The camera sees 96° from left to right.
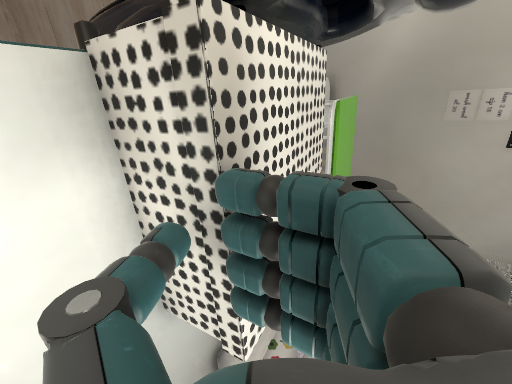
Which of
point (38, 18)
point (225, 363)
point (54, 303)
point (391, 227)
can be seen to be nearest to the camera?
point (391, 227)

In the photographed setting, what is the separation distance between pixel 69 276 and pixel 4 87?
14.1 centimetres

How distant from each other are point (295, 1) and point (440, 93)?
0.615 meters

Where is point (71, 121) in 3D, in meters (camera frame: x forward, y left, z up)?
(0.176, 0.139, 0.053)

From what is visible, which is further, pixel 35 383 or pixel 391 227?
pixel 35 383

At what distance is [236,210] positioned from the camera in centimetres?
12.8

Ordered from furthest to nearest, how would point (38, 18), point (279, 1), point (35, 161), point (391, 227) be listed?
point (38, 18)
point (279, 1)
point (35, 161)
point (391, 227)

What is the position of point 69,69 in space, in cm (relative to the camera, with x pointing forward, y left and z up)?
(17.0, 13.7, 9.0)

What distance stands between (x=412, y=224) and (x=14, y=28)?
1.042m

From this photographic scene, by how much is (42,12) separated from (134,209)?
0.894 meters

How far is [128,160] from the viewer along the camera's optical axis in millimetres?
205

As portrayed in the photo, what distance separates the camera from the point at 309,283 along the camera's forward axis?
0.406 ft

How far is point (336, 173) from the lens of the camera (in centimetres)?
49.0

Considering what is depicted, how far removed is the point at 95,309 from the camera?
9.5 centimetres

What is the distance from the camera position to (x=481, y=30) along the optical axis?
0.619 metres

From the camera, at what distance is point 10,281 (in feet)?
0.518

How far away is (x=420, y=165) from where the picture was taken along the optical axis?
798 mm

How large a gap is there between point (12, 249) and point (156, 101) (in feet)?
0.457

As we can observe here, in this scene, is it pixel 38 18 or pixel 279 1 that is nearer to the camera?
pixel 279 1

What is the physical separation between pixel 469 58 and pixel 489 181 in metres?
0.373

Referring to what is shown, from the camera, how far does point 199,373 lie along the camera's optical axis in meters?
0.367

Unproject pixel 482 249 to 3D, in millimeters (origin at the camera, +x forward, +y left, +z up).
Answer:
(800, -780, -198)

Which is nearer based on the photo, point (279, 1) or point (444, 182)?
point (279, 1)
